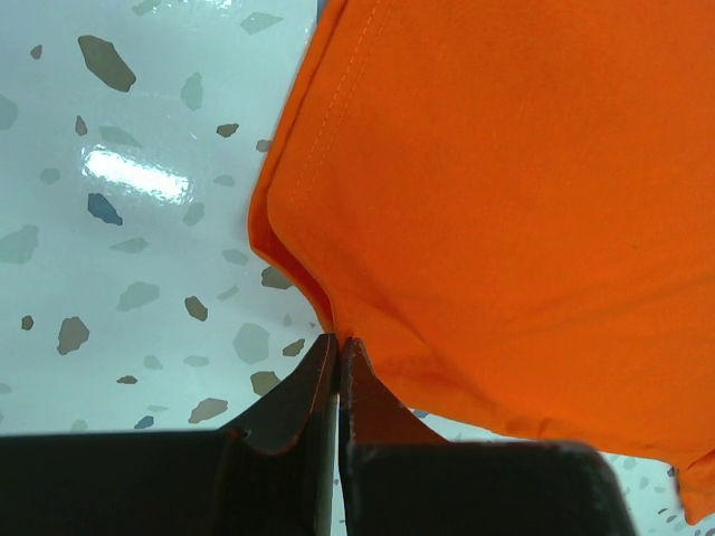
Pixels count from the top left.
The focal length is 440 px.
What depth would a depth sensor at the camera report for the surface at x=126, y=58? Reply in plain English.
From the viewpoint of this photo, the surface at x=126, y=58 is 0.159 m away.
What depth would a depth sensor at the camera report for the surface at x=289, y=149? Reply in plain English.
From the viewpoint of this photo, the surface at x=289, y=149 is 0.186 m away.
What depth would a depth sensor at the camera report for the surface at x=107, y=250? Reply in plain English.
From the viewpoint of this photo, the surface at x=107, y=250 is 0.185 m away.
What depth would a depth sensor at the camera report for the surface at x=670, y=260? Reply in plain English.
From the viewpoint of this photo, the surface at x=670, y=260 is 0.263 m away.
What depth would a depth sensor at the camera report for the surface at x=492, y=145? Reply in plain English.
From the viewpoint of this photo, the surface at x=492, y=145 is 0.207 m away.
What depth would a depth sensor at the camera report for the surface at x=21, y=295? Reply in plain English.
From the viewpoint of this photo, the surface at x=21, y=295 is 0.184 m away.
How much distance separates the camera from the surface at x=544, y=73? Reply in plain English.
The surface at x=544, y=73 has a depth from the camera of 0.197 m.
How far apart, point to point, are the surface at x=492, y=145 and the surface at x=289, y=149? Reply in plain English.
In the real scene, the surface at x=492, y=145 and the surface at x=289, y=149 are separated by 0.095 m, point to point.
